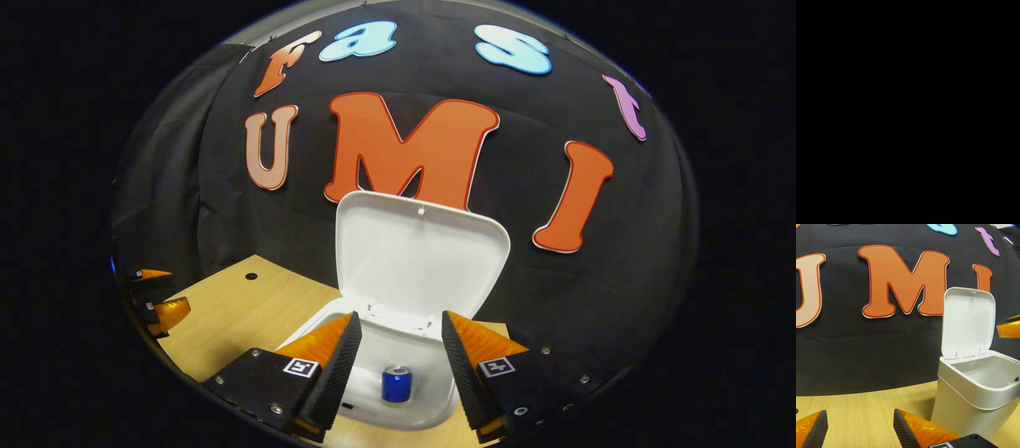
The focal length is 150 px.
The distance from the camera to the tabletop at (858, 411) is 19.9 inches.
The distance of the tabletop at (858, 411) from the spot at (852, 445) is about 7.9 inches.
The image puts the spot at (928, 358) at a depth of 27.1 inches.
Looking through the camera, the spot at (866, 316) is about 21.2 inches away.
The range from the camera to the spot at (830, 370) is 21.4 inches.
